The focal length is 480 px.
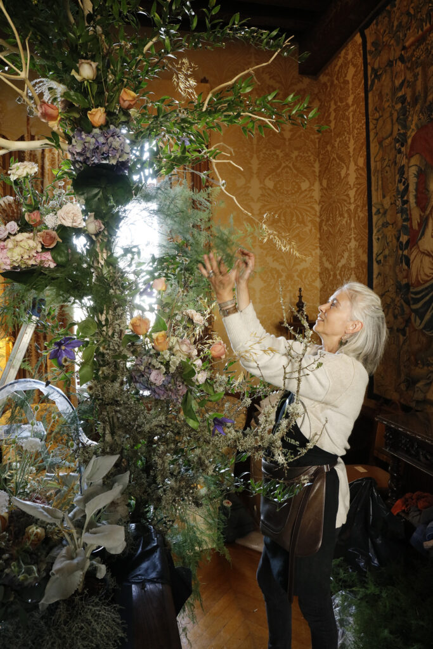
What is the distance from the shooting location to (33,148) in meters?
1.00

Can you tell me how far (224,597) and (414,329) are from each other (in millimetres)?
1864

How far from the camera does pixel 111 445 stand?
3.29ft

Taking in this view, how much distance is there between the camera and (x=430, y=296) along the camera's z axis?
2.74 metres

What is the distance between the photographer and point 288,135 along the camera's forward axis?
14.1 feet

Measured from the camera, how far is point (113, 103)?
3.14 ft

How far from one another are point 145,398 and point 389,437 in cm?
197

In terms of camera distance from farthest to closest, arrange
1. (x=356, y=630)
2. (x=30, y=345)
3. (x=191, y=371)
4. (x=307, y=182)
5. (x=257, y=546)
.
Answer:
(x=307, y=182), (x=30, y=345), (x=257, y=546), (x=356, y=630), (x=191, y=371)

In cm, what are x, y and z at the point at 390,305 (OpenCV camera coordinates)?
(117, -13, 322)

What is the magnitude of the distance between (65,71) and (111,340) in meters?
0.54

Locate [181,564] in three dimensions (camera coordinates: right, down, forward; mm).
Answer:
(-83, 571, 1135)

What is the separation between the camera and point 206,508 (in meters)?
1.03

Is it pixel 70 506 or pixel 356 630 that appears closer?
pixel 70 506

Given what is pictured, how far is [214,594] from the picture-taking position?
8.04 ft

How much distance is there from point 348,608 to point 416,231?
6.83 ft

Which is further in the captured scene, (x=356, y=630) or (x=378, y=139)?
(x=378, y=139)

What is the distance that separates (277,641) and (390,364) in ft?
6.59

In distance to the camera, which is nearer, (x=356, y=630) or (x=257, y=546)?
(x=356, y=630)

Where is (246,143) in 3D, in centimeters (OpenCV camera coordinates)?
(27, -160, 420)

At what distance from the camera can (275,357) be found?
135cm

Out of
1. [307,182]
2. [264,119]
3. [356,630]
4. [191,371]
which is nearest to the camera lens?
[191,371]

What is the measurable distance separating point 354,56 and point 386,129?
0.87 m

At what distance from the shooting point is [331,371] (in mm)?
1492
